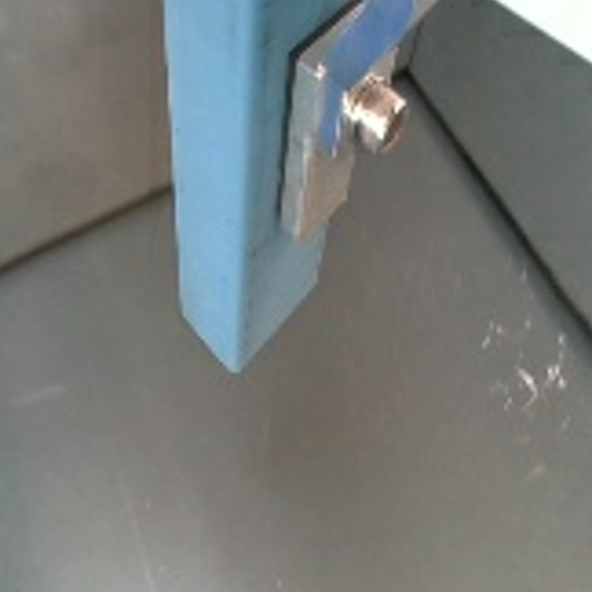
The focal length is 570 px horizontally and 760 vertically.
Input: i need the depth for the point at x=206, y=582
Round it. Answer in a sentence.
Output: The camera's distance to the point at x=206, y=582 comes out to 26 cm.
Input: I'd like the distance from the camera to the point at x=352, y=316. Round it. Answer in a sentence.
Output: The depth of the point at x=352, y=316 is 33 cm.
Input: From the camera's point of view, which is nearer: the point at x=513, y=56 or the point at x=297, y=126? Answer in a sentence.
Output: In the comparison between the point at x=513, y=56 and the point at x=297, y=126, the closer to the camera is the point at x=297, y=126.
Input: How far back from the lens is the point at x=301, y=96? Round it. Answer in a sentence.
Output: The photo places the point at x=301, y=96 at a depth of 11 cm.
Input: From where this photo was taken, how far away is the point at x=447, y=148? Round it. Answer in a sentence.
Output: The z-distance from the camera to the point at x=447, y=148 is 39 cm.
